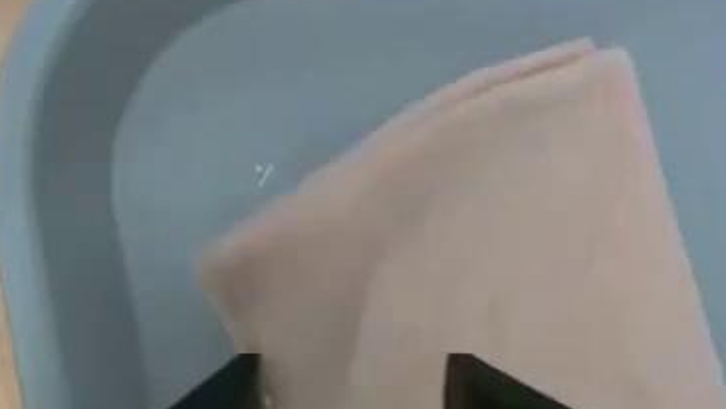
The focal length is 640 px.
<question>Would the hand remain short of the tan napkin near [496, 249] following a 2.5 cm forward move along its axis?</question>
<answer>Yes.</answer>
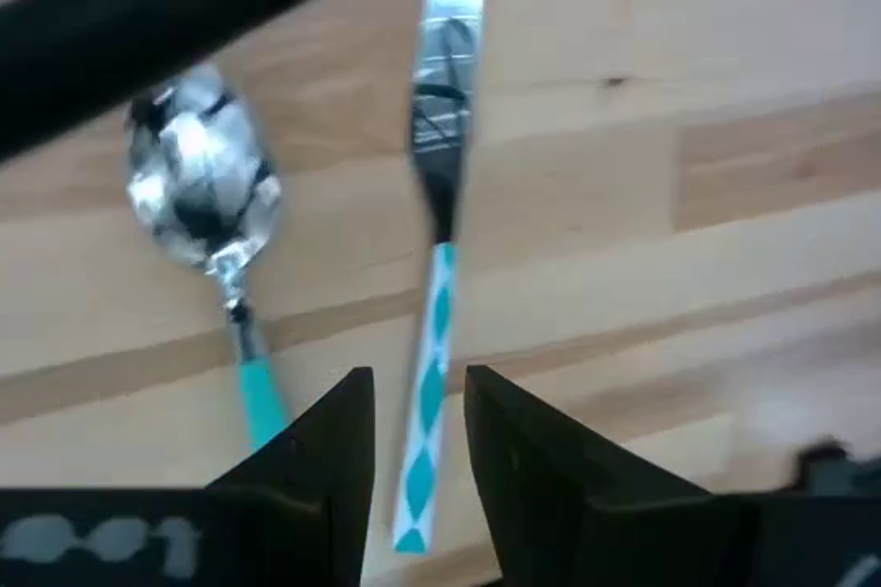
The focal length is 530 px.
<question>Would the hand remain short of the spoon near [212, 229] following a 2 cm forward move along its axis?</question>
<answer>Yes.</answer>
